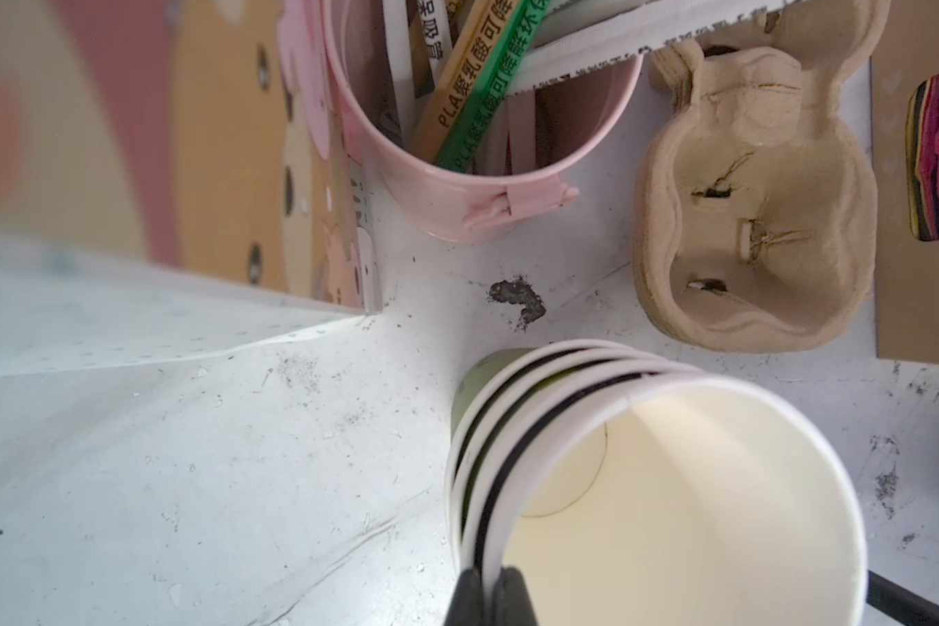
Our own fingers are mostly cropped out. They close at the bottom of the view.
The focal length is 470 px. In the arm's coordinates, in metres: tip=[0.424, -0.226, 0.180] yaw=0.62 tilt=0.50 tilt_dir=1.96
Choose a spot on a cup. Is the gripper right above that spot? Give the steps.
Cup: pixel (465, 217)
Where the gripper would land: (449, 442)
Gap right in the picture ~ 0.002 m
Gap up in the picture ~ 0.093 m
Picture right, in the arm's axes = (cos(yaw), sin(yaw)) = (cos(0.62), sin(0.62)) = (0.814, 0.581)
Picture up, in the arm's axes = (-sin(yaw), cos(yaw)) = (-0.581, 0.814)
Move = gap right * picture right + gap up * picture up = 0.002 * (0.814, 0.581) + 0.093 * (-0.581, 0.814) = (-0.052, 0.077) m
Goal = tip + move = (0.424, -0.226) + (-0.052, 0.077) = (0.372, -0.149) m
Distance to move = sqrt((-0.052)**2 + 0.077**2) = 0.093 m
Lined up (within 0.02 m)? 0.093 >= 0.02, so no
